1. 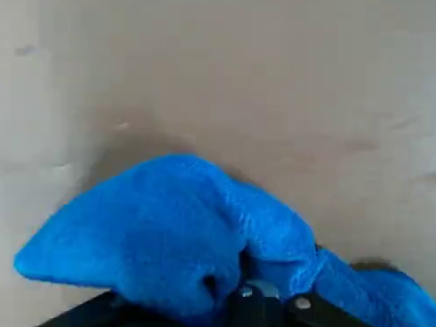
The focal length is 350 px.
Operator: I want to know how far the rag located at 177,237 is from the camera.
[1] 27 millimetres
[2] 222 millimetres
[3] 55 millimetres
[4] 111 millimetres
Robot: 4
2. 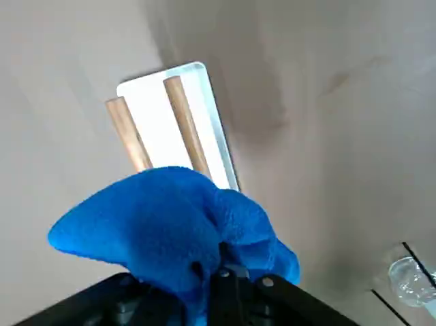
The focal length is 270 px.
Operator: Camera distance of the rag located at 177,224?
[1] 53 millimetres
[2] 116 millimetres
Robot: 2
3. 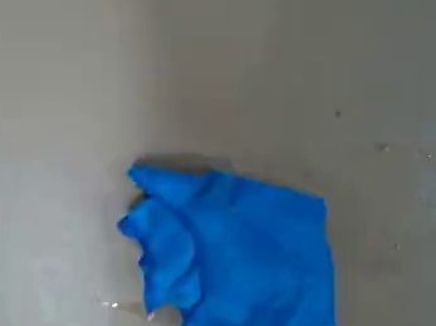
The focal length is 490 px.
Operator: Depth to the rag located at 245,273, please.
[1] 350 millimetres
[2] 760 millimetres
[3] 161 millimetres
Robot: 1
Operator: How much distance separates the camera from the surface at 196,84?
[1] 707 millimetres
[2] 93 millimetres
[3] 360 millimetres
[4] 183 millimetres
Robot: 3
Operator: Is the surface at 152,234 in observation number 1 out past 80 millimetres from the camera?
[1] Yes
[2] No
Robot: 1
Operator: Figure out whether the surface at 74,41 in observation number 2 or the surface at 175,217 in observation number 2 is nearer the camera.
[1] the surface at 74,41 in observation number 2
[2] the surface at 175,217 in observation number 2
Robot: 2
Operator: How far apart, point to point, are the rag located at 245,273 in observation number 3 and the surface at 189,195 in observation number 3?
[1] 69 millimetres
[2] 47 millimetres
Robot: 1
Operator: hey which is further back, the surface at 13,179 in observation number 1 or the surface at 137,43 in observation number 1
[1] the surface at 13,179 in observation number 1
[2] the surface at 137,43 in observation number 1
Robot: 1
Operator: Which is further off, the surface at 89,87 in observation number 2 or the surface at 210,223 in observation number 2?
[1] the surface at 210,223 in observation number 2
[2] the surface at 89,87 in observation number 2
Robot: 2
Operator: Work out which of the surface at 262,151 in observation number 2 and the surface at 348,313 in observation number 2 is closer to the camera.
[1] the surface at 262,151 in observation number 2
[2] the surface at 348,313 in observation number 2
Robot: 1
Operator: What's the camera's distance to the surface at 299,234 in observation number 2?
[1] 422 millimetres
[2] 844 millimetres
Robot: 1
